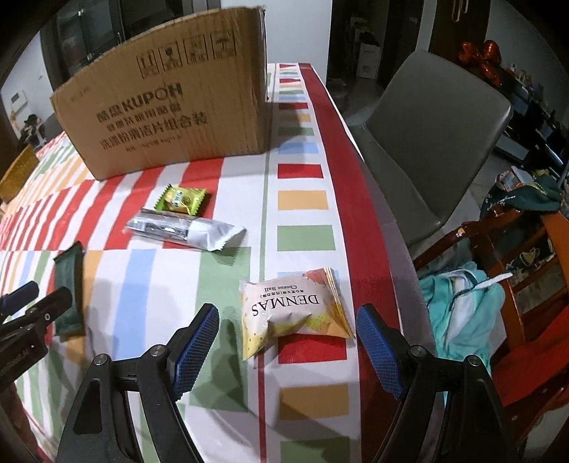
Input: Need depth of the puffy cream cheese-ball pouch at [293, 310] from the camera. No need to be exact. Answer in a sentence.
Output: The camera sees the puffy cream cheese-ball pouch at [293, 310] at a depth of 0.10 m.
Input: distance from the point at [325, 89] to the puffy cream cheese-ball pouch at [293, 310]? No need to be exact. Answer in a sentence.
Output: Taking depth into account, the point at [325, 89] and the puffy cream cheese-ball pouch at [293, 310] are 0.37 m apart.
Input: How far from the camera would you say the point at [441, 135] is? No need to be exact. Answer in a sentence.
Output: Seen from the camera, the point at [441, 135] lies at a depth of 0.38 m.
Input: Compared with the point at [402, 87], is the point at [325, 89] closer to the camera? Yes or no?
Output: Yes.
